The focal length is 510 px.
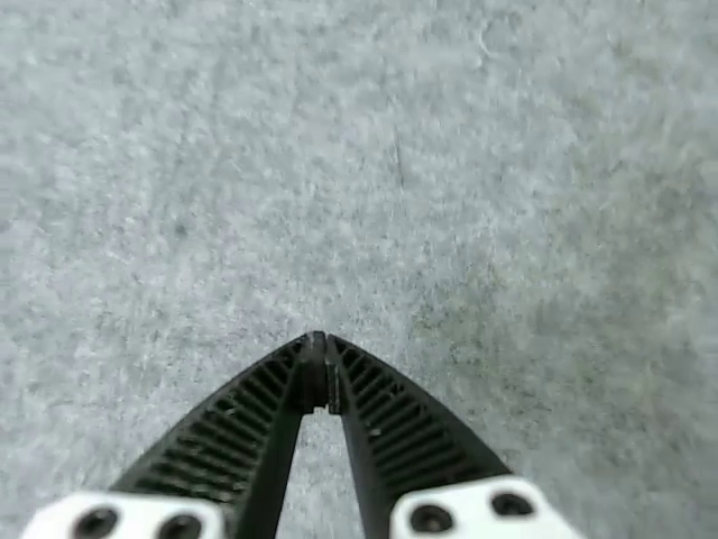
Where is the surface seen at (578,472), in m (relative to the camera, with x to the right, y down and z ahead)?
(0.076, 0.068, 0.167)

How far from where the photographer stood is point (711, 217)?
17.6cm

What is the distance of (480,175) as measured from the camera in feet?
0.629

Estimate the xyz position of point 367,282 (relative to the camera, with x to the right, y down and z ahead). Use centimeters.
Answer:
(0.8, 0.7, 19.0)

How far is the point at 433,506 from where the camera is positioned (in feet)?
0.240

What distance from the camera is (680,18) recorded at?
0.189m

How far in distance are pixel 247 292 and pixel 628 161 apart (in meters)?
0.148

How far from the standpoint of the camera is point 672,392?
0.548 feet

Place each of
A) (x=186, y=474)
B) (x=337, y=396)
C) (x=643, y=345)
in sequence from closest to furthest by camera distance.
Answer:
(x=186, y=474) → (x=337, y=396) → (x=643, y=345)

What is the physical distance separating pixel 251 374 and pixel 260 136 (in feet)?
0.410

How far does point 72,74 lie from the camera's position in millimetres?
227

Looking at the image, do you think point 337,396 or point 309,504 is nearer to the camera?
point 337,396

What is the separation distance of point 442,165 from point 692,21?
0.106m

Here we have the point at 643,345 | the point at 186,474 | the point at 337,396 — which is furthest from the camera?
the point at 643,345

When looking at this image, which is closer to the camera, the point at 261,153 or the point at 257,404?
the point at 257,404

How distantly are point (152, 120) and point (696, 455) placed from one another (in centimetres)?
23.6

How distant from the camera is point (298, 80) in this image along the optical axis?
209 mm

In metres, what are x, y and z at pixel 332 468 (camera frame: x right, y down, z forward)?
(-0.004, 0.071, 0.178)

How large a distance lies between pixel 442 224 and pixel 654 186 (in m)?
0.074

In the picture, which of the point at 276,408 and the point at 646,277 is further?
the point at 646,277

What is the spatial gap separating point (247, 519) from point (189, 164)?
165 millimetres

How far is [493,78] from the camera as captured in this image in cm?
19.9

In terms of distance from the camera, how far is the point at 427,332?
18.3 centimetres
